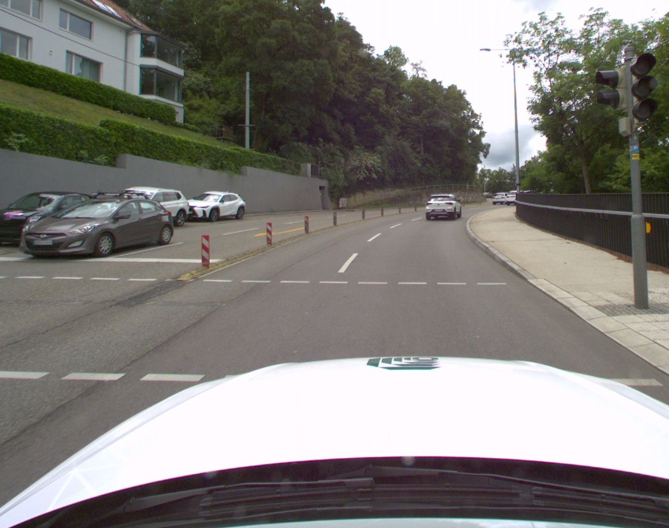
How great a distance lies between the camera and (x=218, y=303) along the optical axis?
6712 millimetres

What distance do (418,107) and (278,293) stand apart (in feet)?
188

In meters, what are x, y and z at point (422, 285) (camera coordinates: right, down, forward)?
(1.55, 0.36, 7.53)

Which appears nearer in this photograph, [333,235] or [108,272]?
[108,272]

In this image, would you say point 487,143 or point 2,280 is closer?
point 2,280

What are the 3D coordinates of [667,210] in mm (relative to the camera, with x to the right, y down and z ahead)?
(6139, -899, 7204)

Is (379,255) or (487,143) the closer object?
(379,255)

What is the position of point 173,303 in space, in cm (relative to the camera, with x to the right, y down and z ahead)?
(-223, 50, 683)

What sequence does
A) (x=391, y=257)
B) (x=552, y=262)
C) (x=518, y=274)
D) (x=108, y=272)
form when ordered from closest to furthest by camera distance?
(x=518, y=274), (x=552, y=262), (x=108, y=272), (x=391, y=257)

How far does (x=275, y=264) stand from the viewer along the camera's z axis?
10.2 metres

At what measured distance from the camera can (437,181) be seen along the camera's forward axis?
59586 mm

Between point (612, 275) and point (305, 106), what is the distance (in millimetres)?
36378

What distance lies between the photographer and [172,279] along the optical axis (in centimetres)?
865

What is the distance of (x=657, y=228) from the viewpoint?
25.0 feet

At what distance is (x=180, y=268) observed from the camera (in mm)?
9766

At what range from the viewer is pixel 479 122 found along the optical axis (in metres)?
63.4

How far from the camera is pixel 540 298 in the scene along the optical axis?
6352mm

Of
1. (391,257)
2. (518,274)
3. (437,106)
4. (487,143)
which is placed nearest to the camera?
(518,274)

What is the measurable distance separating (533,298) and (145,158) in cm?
2173

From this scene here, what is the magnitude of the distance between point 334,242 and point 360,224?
9325 mm

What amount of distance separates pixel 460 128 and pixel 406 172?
12.8 metres

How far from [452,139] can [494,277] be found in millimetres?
60494

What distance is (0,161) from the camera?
15.8m
